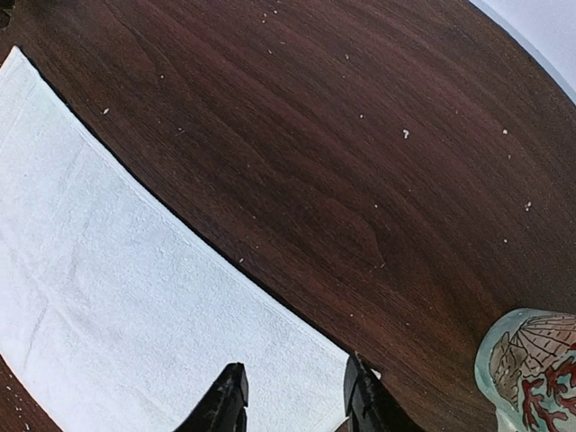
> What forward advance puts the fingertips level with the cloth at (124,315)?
7.9 cm
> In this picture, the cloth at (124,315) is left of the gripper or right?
left
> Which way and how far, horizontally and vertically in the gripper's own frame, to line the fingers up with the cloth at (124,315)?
left: 12.1 cm, down: 5.4 cm
